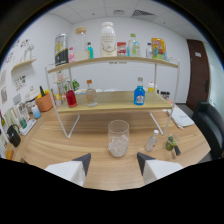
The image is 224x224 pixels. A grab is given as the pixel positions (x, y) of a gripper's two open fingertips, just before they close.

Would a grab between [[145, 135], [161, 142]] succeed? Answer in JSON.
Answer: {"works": true}

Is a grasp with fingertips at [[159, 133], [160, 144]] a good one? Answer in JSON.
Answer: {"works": false, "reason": "slips"}

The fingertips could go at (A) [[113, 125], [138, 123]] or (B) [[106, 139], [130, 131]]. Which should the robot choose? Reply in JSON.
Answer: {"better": "B", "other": "slips"}

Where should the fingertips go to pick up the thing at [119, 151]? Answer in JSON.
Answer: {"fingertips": [[105, 133], [131, 133]]}

